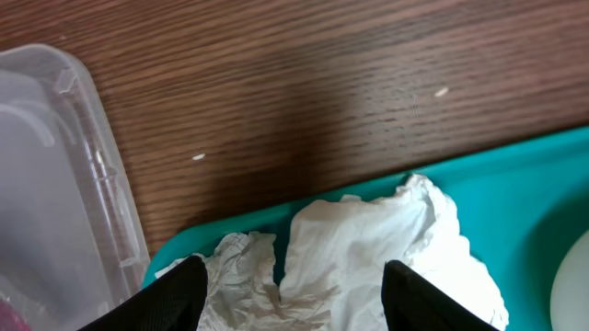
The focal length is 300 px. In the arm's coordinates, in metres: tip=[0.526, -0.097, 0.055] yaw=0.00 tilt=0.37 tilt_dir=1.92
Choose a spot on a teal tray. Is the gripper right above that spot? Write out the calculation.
Teal tray: pixel (533, 175)
Where the gripper would land: (302, 242)
Offset right in the picture ≈ 0.100 m
Offset up in the picture ≈ 0.027 m
Picture right, in the arm's axes = (cos(yaw), sin(yaw)) = (cos(0.00), sin(0.00)) = (1.000, 0.000)
Picture up, in the arm's axes = (-sin(yaw), cos(yaw)) = (0.000, 1.000)
Move = offset right × picture right + offset up × picture up = 0.100 × (1.000, 0.000) + 0.027 × (0.000, 1.000) = (0.100, 0.027) m
Goal = tip + move = (0.526, -0.097) + (0.100, 0.027) = (0.626, -0.070) m
Length of the move = √(0.100² + 0.027²) = 0.104 m
Lined up (within 0.02 m)? 0.104 ≥ 0.02, so no
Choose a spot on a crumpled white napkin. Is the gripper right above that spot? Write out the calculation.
Crumpled white napkin: pixel (369, 240)
Where the gripper would land: (302, 242)
Offset right in the picture ≈ 0.027 m
Offset up in the picture ≈ 0.001 m
Picture right, in the arm's axes = (cos(yaw), sin(yaw)) = (cos(0.00), sin(0.00)) = (1.000, 0.000)
Picture up, in the arm's axes = (-sin(yaw), cos(yaw)) = (0.000, 1.000)
Move = offset right × picture right + offset up × picture up = 0.027 × (1.000, 0.000) + 0.001 × (0.000, 1.000) = (0.027, 0.001) m
Goal = tip + move = (0.526, -0.097) + (0.027, 0.001) = (0.553, -0.096) m
Length of the move = √(0.027² + 0.001²) = 0.027 m
Lined up (within 0.02 m)? 0.027 ≥ 0.02, so no
